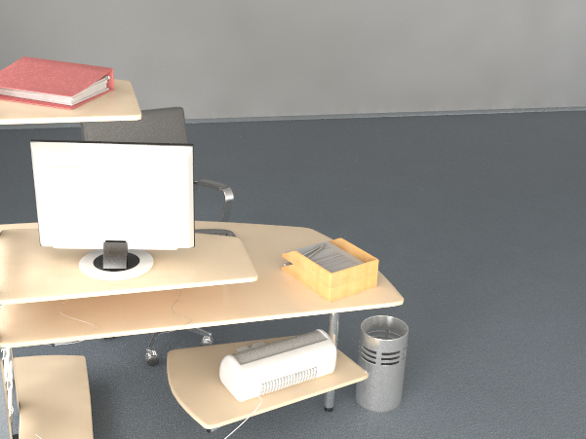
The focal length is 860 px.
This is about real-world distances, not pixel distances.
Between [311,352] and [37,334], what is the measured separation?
1.05 meters

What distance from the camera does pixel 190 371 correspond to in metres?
3.51

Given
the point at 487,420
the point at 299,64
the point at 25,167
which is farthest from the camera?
the point at 299,64

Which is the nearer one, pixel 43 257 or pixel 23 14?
pixel 43 257

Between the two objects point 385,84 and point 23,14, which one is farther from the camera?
point 385,84

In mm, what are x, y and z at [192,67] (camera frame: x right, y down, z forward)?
(-825, -1259, 7291)

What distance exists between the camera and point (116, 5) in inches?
274

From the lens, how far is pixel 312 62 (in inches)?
296

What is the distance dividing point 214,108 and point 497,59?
267 cm

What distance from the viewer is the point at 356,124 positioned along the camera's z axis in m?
7.63

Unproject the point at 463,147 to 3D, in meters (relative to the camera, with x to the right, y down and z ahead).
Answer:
(1.43, -0.60, 7.15)

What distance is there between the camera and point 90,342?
13.9ft

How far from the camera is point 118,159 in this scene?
289cm

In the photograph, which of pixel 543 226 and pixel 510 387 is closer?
pixel 510 387

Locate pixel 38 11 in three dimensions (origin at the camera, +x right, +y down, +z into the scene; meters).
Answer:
(-1.93, -1.59, 6.83)

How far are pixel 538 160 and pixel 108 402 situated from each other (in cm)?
440

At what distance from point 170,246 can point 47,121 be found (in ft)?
2.10

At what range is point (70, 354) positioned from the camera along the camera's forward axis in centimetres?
412

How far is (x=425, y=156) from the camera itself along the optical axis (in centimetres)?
691

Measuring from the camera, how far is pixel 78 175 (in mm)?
2891

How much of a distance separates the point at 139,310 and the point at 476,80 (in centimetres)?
566

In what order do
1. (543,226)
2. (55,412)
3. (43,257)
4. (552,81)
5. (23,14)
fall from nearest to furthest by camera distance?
(43,257), (55,412), (543,226), (23,14), (552,81)

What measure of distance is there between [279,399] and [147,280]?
78 centimetres
